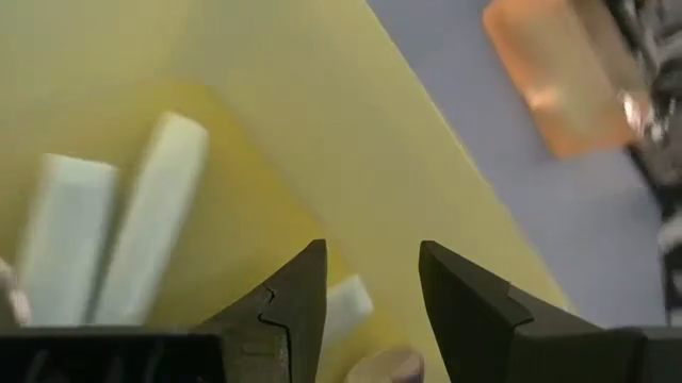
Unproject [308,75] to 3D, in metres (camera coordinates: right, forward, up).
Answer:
(-0.012, 0.112, 0.039)

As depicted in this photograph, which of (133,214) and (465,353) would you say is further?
(133,214)

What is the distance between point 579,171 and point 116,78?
0.436m

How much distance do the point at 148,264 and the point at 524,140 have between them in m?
0.318

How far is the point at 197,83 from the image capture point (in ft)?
0.416

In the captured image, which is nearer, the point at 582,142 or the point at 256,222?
the point at 256,222

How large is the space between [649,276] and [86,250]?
0.560 m

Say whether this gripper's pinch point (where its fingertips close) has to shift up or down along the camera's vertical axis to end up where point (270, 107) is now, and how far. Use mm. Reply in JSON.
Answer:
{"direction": "up", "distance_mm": 51}

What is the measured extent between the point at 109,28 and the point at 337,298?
0.120 metres

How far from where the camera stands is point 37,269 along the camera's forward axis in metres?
0.083

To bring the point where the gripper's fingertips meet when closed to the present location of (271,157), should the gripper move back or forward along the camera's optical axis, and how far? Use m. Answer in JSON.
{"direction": "forward", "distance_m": 0.027}

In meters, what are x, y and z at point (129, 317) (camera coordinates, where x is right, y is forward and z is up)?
(-0.057, 0.092, -0.033)

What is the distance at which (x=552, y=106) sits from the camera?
1.066 feet

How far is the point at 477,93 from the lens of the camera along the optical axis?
28.7 cm

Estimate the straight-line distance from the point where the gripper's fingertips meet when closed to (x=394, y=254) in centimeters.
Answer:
2.7

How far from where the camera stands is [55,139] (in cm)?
9.6

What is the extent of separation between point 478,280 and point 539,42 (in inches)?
12.68

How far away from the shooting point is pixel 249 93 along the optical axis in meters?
0.127

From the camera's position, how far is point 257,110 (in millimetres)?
129

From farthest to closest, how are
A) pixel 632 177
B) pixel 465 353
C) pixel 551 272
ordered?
pixel 632 177 → pixel 551 272 → pixel 465 353

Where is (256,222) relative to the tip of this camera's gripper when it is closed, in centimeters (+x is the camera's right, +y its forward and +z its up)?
(-4.2, 1.6, 0.9)

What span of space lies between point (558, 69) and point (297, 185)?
11.62 inches

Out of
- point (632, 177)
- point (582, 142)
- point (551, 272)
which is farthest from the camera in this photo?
point (632, 177)

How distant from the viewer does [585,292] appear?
0.290 metres

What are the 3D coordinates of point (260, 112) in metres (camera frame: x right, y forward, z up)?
(-0.031, 0.129, 0.031)

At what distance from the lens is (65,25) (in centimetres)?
10.5

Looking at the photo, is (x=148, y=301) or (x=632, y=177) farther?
(x=632, y=177)
